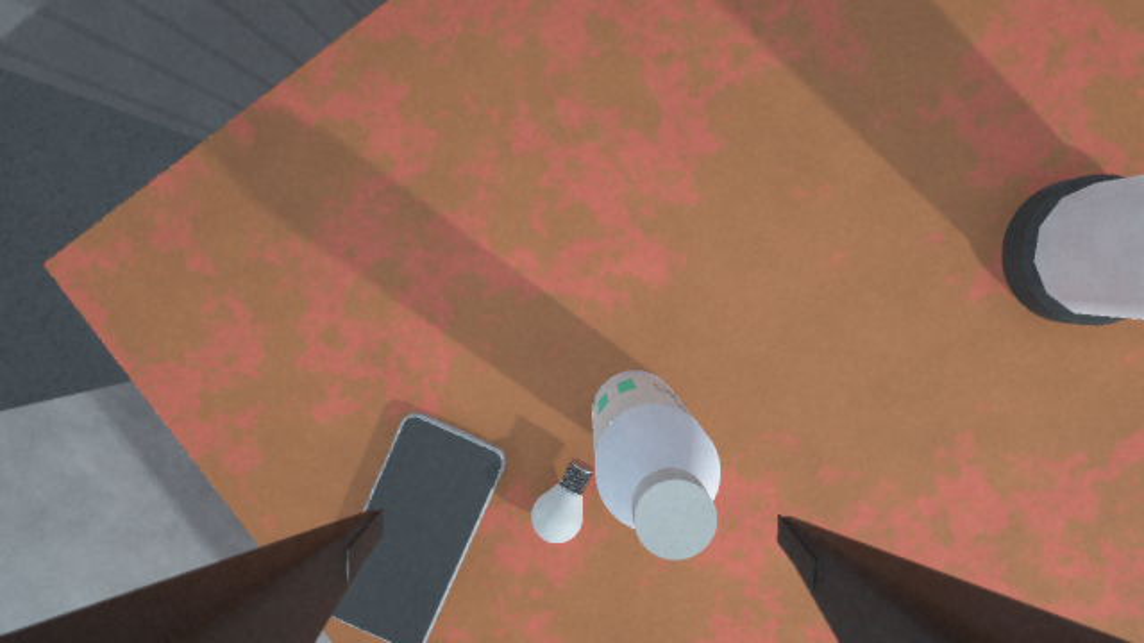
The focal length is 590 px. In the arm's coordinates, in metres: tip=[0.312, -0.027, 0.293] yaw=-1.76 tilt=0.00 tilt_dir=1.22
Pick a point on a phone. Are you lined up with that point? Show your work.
Phone: pixel (422, 527)
Spot straight below the gripper: (581, 373)
Offset right in the image ≈ -0.102 m
Offset up in the image ≈ -0.100 m
Image right, in the arm's axes = (cos(yaw), sin(yaw)) = (cos(-1.76), sin(-1.76)) = (-0.188, -0.982)
Image up, in the arm's axes = (-sin(yaw), cos(yaw)) = (0.982, -0.188)
Move = offset right · image right + offset up · image up = -0.102 · (-0.188, -0.982) + (-0.100) · (0.982, -0.188) = (-0.079, 0.119) m
Goal = tip + move = (0.312, -0.027) + (-0.079, 0.119) = (0.233, 0.092) m
Length of the move = √((-0.079)² + 0.119²) = 0.143 m
Lined up (within 0.02 m)? 0.143 ≥ 0.02, so no
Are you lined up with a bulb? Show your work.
Bulb: pixel (562, 504)
Spot straight below the gripper: (581, 373)
Offset right in the image ≈ -0.012 m
Offset up in the image ≈ -0.076 m
Image right, in the arm's axes = (cos(yaw), sin(yaw)) = (cos(-1.76), sin(-1.76)) = (-0.188, -0.982)
Image up, in the arm's axes = (-sin(yaw), cos(yaw)) = (0.982, -0.188)
Move = offset right · image right + offset up · image up = -0.012 · (-0.188, -0.982) + (-0.076) · (0.982, -0.188) = (-0.072, 0.026) m
Goal = tip + move = (0.312, -0.027) + (-0.072, 0.026) = (0.240, -0.001) m
Length of the move = √((-0.072)² + 0.026²) = 0.077 m
Lined up (within 0.02 m)? 0.077 ≥ 0.02, so no
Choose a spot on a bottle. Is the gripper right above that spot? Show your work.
Bottle: pixel (655, 463)
Spot straight below the gripper: (581, 373)
Offset right in the image ≈ 0.030 m
Offset up in the image ≈ -0.011 m
Image right, in the arm's axes = (cos(yaw), sin(yaw)) = (cos(-1.76), sin(-1.76)) = (-0.188, -0.982)
Image up, in the arm's axes = (-sin(yaw), cos(yaw)) = (0.982, -0.188)
Move = offset right · image right + offset up · image up = 0.030 · (-0.188, -0.982) + (-0.011) · (0.982, -0.188) = (-0.016, -0.027) m
Goal = tip + move = (0.312, -0.027) + (-0.016, -0.027) = (0.296, -0.054) m
Length of the move = √((-0.016)² + (-0.027)²) = 0.031 m
Lined up (within 0.02 m)? 0.031 ≥ 0.02, so no
